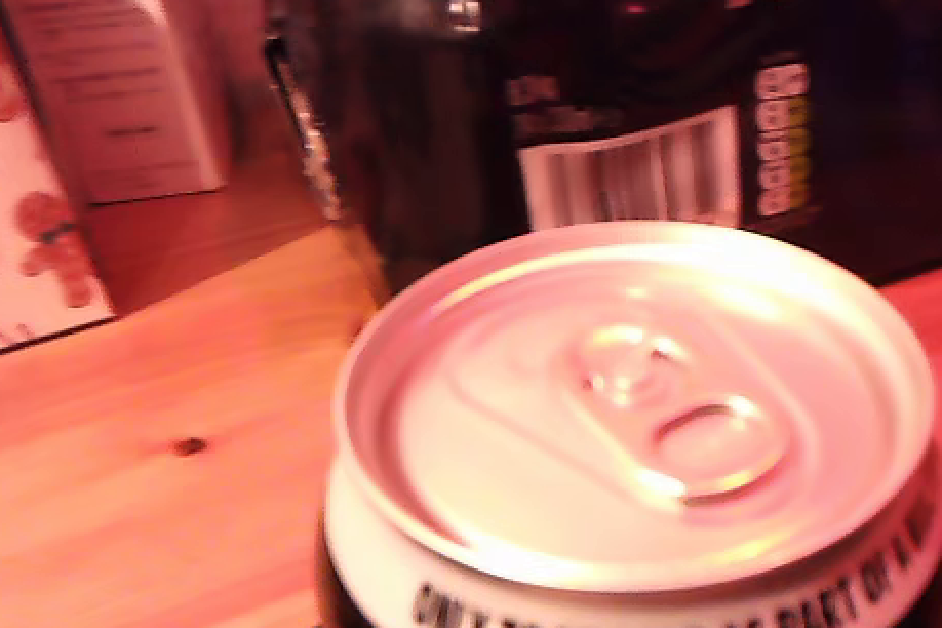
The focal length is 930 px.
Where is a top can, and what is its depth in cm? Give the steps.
Position in the image: (608, 407)
Edges: (335, 407), (932, 407)
Size in the image = 932 - 335 = 597 px
Physical size: about 5.1 cm
Distance = focal length * physical size / size in the image = 930 * 5.1 / 597 = 7.9 cm
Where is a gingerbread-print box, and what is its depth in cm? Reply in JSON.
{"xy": [21, 284], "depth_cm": 29.2}
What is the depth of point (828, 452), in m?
0.077
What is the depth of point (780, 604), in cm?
6.9
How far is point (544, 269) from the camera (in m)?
0.099
